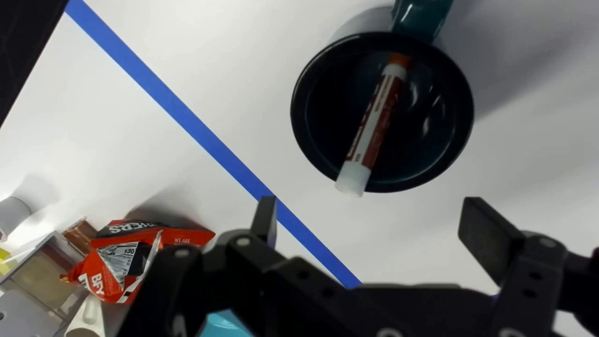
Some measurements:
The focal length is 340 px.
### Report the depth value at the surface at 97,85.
Close to 347 mm.

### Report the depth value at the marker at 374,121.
Close to 215 mm.

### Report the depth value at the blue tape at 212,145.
Close to 360 mm.

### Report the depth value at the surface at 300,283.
Close to 88 mm.

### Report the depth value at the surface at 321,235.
Close to 399 mm.

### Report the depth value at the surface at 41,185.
Close to 461 mm.

